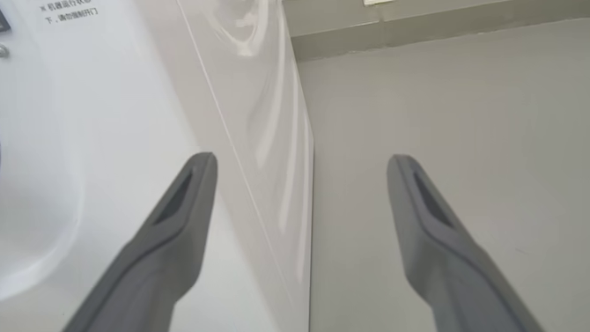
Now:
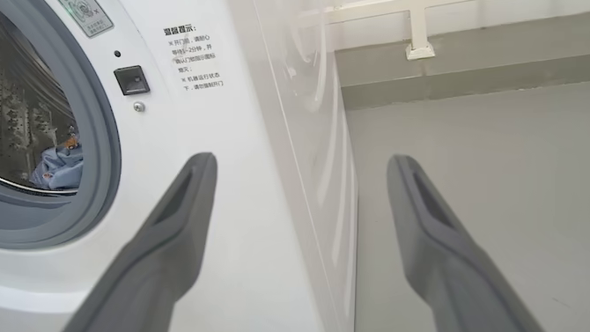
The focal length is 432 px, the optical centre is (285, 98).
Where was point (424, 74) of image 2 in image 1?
[382, 20]
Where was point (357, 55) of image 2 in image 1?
[310, 3]
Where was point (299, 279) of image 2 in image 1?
[232, 253]
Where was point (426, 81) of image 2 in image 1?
[384, 27]
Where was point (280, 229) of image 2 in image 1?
hidden
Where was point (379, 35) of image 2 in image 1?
out of view
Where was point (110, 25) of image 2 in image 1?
out of view
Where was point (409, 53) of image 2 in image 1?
out of view
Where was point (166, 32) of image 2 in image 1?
out of view
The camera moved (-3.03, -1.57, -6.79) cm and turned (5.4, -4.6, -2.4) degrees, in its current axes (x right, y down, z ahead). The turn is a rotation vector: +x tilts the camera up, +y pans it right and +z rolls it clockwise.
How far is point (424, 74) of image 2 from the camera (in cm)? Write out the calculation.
In image 1: (382, 20)
Lens distortion: small
Without the rotation = (382, 20) rotated by (-5.4, 4.6, 2.4) degrees = (420, 65)
Parallax in y = 65 − 74 = -9 px, too small to triangulate
Depth ≈ 101.9 cm
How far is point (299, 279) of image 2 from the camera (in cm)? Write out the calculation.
In image 1: (232, 253)
Lens distortion: small
Without the rotation = (232, 253) rotated by (-5.4, 4.6, 2.4) degrees = (258, 298)
Parallax in x = 258 − 299 = -41 px
Pixels from centre = 258 − 285 = -27 px
Depth = (focal length × move right − pixels from centre × move ahead) ÷ parallax = (432 × (-3.03) − (-27) × (-6.79)) ÷ (-41) = (-1308.96 − 183.33) ÷ (-41) = -1492.29 ÷ (-41) = 36.4 cm
